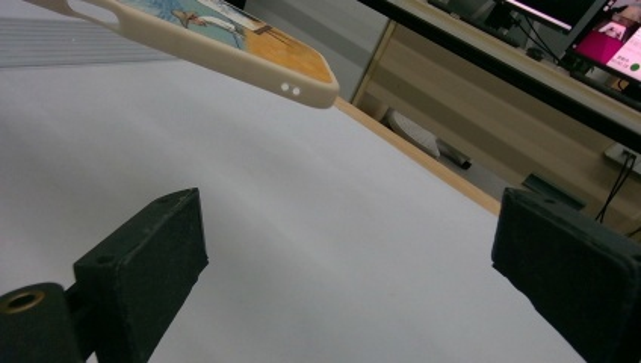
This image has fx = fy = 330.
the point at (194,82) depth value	0.370 metres
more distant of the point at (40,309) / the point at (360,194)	the point at (360,194)
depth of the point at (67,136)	0.237 metres
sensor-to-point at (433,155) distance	1.896 metres
